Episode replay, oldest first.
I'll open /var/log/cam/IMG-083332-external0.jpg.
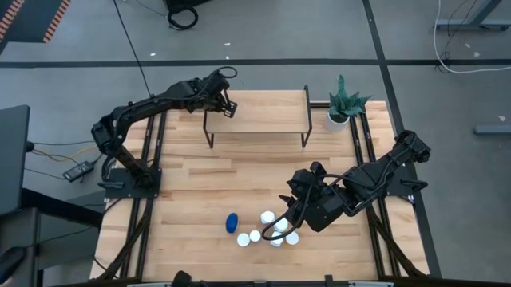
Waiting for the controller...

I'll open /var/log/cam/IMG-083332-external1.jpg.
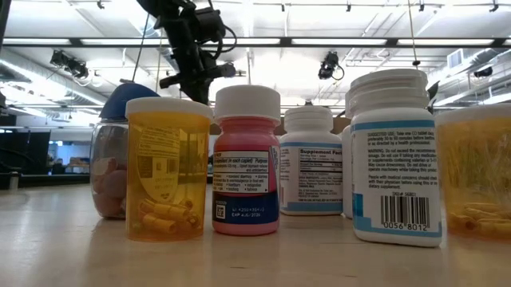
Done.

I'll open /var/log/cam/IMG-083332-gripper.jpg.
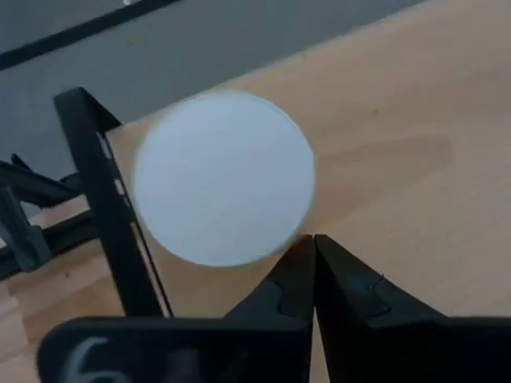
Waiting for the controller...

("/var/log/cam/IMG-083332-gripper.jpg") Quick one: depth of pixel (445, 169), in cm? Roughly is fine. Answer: ~14 cm
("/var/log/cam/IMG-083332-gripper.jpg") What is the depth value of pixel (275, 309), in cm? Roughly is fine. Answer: ~6 cm
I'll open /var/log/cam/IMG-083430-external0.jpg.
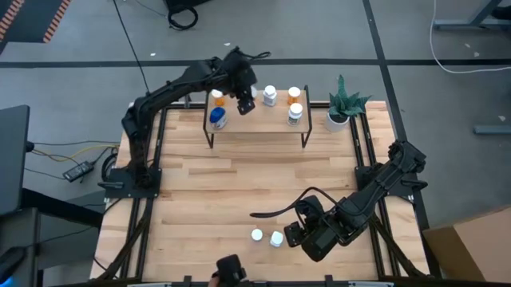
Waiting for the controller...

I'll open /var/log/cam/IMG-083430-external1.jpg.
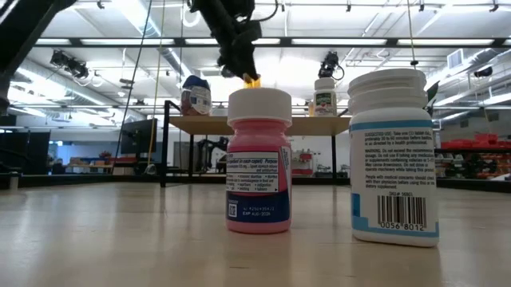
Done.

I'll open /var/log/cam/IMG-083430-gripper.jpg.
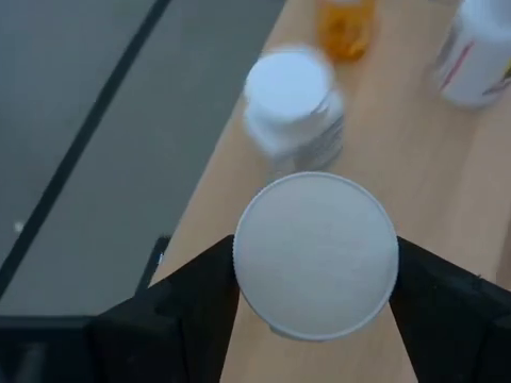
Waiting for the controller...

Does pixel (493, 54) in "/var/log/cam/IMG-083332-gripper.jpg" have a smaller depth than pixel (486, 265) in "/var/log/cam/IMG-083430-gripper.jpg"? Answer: yes
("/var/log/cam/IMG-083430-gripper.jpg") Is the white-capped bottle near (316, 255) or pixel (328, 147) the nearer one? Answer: the white-capped bottle near (316, 255)
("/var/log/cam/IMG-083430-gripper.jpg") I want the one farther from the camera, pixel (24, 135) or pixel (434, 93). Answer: pixel (24, 135)
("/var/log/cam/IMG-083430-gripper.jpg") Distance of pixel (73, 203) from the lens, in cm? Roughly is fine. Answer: ~118 cm
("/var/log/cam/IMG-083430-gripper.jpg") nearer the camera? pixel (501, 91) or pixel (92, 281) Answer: pixel (501, 91)
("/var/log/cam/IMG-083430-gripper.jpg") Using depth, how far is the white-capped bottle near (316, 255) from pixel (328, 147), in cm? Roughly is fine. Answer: ~11 cm
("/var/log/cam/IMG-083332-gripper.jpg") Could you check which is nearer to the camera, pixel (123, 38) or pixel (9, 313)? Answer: pixel (9, 313)
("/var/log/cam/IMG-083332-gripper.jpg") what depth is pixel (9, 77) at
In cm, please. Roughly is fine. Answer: ~138 cm
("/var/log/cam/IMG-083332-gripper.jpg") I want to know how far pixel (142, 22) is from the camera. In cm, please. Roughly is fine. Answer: ~127 cm
